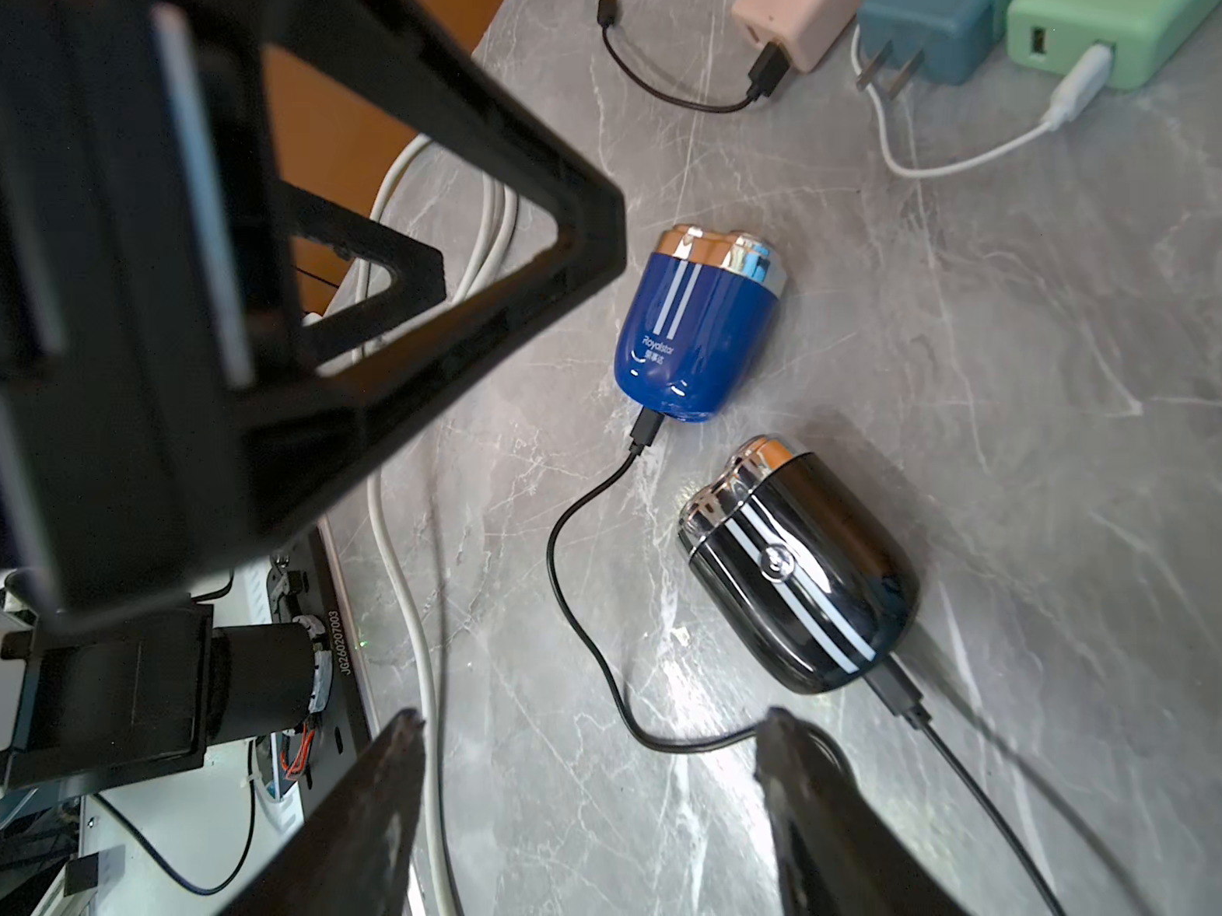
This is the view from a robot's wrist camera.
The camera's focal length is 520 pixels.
Looking at the picture, what's the actual width of the blue shaver seen at (698, 318)?
Answer:
about 52 millimetres
Straight-line distance, the black shaver seen at (797, 571) to the blue shaver seen at (698, 318)?
Answer:
about 90 millimetres
